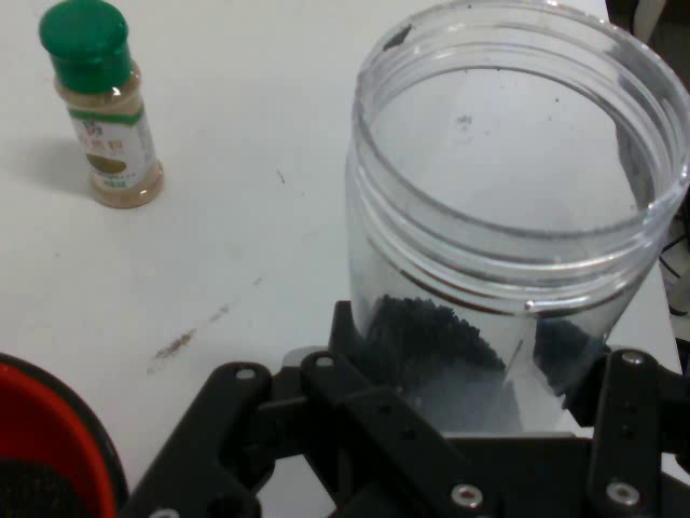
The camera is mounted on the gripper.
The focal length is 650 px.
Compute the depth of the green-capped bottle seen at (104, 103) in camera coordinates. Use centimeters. 29.6 centimeters
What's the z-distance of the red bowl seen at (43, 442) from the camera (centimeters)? 24.3 centimeters
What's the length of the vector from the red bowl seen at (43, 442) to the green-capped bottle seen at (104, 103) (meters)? 0.148 meters
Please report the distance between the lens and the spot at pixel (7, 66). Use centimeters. 41.5 centimeters
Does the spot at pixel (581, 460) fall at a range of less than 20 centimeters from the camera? yes
